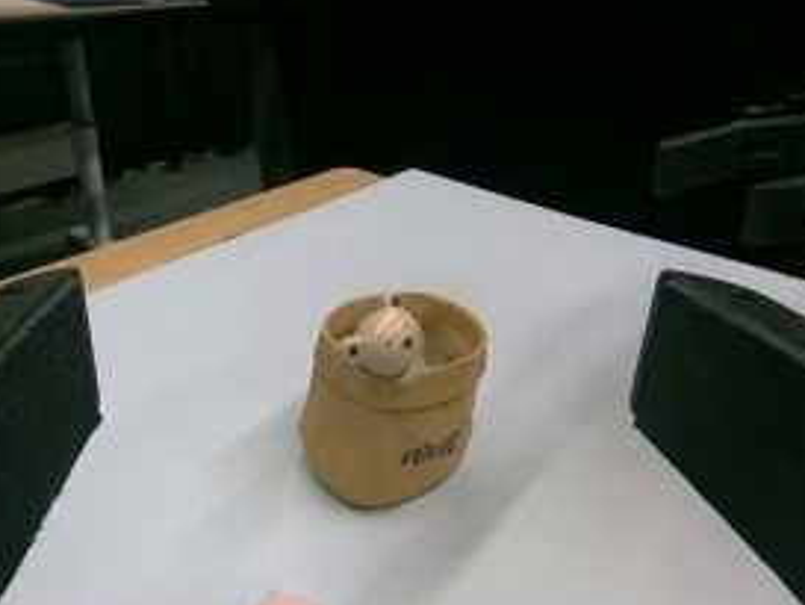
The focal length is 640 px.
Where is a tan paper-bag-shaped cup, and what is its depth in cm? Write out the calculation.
Location: (384, 432)
Edge pixels: (311, 382), (470, 416)
Size in pixels = sqrt((470 - 311)^2 + (416 - 382)^2) = 163 px
Real size ≈ 7.5 cm
Depth = focal length * real size / size in pixels = 640 * 7.5 / 163 = 29.4 cm
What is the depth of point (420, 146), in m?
1.309
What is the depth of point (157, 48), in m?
2.375
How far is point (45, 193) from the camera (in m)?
2.302
